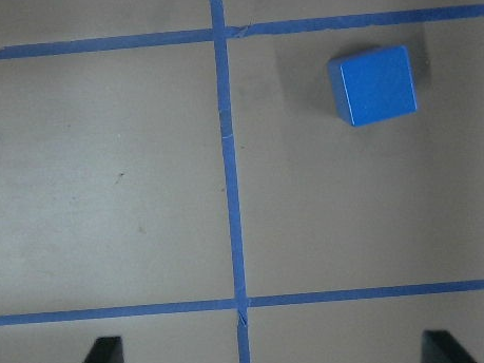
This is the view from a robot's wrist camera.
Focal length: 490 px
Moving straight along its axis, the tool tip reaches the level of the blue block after 8.1in.
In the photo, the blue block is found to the right of the gripper.
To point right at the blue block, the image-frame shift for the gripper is up.
